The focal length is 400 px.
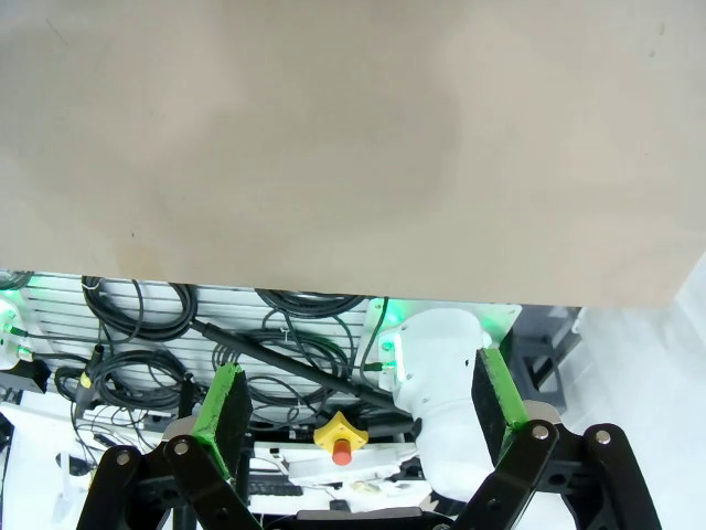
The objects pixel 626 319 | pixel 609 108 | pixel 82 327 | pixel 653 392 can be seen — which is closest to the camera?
pixel 609 108

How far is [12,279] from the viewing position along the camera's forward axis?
480 millimetres

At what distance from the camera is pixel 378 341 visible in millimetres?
594

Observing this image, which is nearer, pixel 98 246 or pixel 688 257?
pixel 98 246

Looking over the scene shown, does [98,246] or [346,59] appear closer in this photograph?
[346,59]

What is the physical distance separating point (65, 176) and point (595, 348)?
1944 millimetres

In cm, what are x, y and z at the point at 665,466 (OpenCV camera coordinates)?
(119.7, 73.3, 105.9)

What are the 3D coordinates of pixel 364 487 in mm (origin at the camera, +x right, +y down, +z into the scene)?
(28, 520, 885)

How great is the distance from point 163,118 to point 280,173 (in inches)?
3.53

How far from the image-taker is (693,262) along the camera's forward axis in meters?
0.345

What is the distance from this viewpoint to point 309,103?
0.762 ft

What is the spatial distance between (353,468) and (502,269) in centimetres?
60.2

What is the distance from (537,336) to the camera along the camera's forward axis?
193.6 centimetres

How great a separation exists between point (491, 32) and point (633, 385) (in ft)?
5.404

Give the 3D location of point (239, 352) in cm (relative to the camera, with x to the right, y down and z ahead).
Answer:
(-18.5, 12.7, 62.9)

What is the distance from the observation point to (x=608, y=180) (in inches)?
10.82

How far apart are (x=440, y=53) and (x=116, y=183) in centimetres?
24.3

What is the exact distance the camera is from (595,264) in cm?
33.9

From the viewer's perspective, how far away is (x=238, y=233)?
0.974 feet

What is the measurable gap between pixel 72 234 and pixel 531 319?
194.3 centimetres

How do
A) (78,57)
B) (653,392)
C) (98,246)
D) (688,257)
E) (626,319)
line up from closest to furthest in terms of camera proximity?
(78,57), (98,246), (688,257), (653,392), (626,319)

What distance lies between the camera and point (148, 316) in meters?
0.561

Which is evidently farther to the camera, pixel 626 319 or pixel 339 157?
pixel 626 319
